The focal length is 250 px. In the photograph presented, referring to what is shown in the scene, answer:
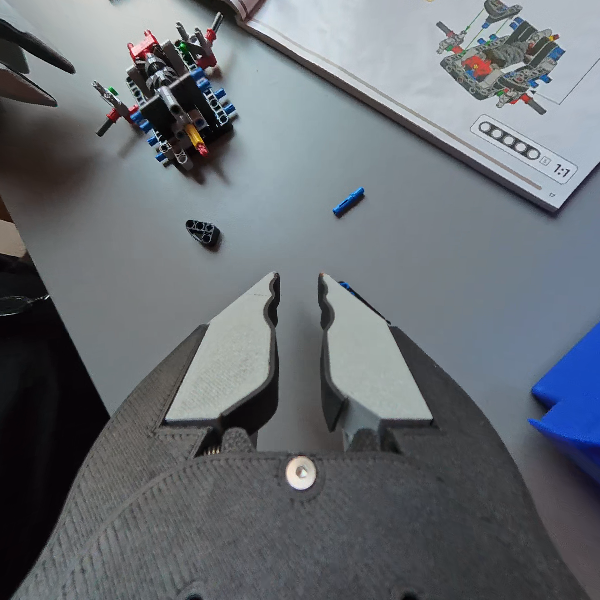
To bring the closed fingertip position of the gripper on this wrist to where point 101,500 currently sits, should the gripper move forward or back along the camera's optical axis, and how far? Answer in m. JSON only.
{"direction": "back", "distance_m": 0.104}

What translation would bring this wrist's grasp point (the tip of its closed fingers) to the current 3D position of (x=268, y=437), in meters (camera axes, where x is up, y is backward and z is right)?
(-0.103, -0.009, -0.020)

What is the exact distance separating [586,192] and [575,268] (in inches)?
1.84

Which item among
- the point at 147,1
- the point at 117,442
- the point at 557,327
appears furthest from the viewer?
the point at 147,1

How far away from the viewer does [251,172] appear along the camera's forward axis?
188 mm

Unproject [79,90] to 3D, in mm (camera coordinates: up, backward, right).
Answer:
(189, -227, -198)

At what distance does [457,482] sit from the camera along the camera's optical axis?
52 millimetres

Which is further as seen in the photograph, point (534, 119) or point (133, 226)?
point (133, 226)

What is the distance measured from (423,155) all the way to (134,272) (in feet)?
0.736

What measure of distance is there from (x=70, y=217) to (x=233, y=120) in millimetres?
158

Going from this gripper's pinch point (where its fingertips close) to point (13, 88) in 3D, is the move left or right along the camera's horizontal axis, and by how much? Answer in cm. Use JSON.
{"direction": "left", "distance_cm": 19.4}

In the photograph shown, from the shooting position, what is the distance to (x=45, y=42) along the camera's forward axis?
0.591 ft

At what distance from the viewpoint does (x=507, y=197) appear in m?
0.155

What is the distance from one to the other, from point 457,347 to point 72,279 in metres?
0.286

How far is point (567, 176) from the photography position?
14.6 cm

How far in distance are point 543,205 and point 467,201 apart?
1.57 inches

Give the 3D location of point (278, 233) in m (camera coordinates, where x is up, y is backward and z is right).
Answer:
(0.047, -0.178, -0.015)

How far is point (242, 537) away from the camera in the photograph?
0.136 feet

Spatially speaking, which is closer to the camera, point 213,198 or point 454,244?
point 454,244

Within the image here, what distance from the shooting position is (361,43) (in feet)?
0.588

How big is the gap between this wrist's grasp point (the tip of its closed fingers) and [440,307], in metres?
0.088

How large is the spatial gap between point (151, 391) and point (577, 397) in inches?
6.59

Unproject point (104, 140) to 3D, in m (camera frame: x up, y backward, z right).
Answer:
(0.136, -0.215, -0.167)

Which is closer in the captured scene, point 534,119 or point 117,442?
point 117,442

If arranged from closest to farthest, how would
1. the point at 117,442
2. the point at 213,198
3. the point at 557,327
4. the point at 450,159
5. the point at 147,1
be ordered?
the point at 117,442 → the point at 557,327 → the point at 450,159 → the point at 213,198 → the point at 147,1

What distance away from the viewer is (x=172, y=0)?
0.723ft

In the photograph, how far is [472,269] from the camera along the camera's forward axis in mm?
153
